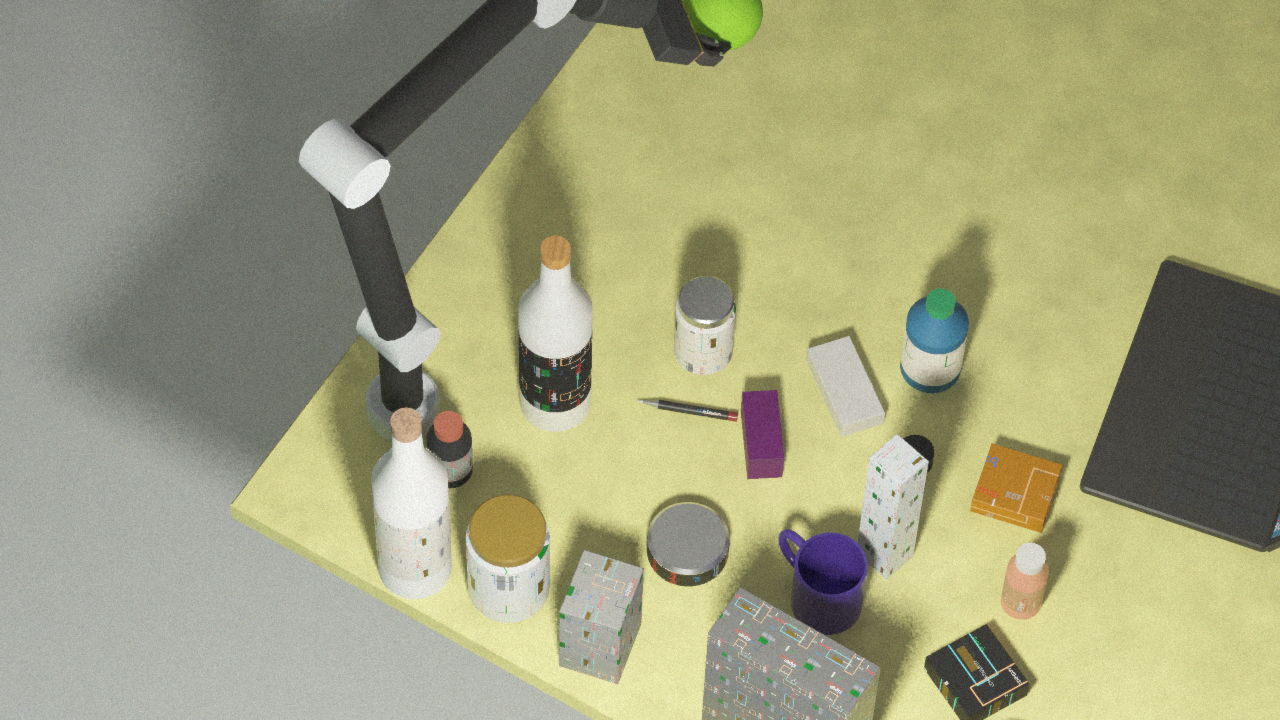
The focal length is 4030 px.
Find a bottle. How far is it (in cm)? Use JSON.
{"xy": [934, 342], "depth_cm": 420.2}
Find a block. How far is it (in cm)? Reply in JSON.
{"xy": [762, 434], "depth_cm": 420.7}
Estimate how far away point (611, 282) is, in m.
4.35
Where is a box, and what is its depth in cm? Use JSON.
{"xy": [976, 675], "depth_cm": 408.2}
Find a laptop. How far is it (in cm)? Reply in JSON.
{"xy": [1198, 411], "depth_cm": 426.5}
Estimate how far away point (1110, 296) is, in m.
4.35
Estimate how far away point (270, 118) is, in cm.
526.8
